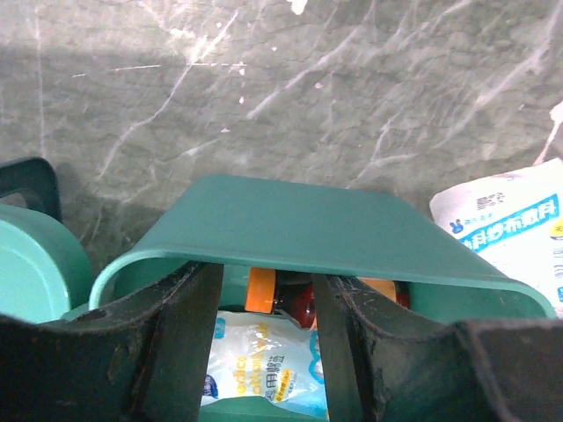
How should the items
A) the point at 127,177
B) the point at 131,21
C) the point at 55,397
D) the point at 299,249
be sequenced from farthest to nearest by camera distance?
the point at 127,177 → the point at 131,21 → the point at 299,249 → the point at 55,397

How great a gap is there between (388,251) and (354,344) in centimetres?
6.5

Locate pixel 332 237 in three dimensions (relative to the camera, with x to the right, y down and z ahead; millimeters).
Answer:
(20, 10, 134)

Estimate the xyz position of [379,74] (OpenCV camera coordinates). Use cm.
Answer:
(5.9, -8.3, 20.4)

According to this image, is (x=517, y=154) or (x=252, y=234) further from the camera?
(x=517, y=154)

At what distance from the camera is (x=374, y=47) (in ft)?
0.653

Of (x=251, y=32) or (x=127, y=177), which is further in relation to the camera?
(x=127, y=177)

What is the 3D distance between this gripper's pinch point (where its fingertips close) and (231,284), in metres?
0.102

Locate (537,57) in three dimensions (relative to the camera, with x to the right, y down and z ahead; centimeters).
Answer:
(15.4, -9.4, 20.5)

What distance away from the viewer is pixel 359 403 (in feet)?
0.222

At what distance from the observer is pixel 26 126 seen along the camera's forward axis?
20.6 cm

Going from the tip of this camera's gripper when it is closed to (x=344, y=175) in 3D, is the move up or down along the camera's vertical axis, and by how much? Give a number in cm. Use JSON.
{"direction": "up", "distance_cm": 4.3}

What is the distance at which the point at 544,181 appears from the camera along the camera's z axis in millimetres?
211

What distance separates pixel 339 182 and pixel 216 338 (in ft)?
0.426

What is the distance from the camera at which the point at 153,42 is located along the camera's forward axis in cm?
19.4

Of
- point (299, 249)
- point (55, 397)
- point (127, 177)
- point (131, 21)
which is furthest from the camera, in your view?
point (127, 177)

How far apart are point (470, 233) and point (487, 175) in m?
0.042

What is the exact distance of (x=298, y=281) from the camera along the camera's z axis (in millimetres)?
208

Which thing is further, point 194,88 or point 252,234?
point 194,88

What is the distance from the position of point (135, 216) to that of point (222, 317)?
88 millimetres

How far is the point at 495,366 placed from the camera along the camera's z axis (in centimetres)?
3.1

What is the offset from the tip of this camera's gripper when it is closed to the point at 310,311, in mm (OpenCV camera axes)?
(16, 40, 56)

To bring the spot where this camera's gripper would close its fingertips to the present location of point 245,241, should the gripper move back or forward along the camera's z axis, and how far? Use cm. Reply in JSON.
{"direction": "back", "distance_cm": 2.9}

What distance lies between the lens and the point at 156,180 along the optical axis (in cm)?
22.0

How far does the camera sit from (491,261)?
0.749 feet

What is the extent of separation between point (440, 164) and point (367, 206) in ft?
0.242

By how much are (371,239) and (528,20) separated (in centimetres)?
17.4
